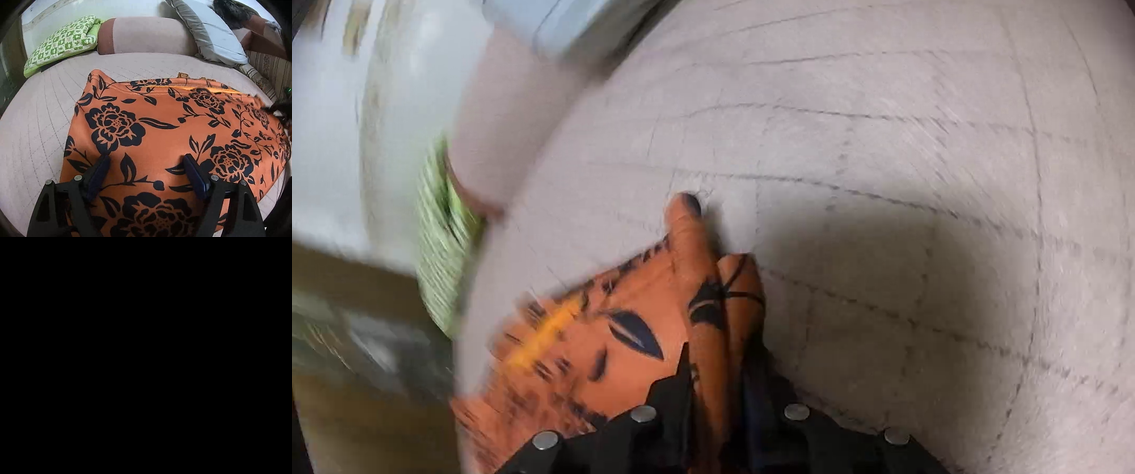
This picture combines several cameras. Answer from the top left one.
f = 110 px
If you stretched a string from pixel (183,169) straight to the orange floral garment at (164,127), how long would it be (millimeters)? Best guess: 51 mm.
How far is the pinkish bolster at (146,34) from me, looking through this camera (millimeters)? Approximately 396 mm.
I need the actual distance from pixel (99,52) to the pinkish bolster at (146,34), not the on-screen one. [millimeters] That's roughly 233 mm.
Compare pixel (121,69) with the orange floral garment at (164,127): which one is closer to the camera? The orange floral garment at (164,127), it seems.
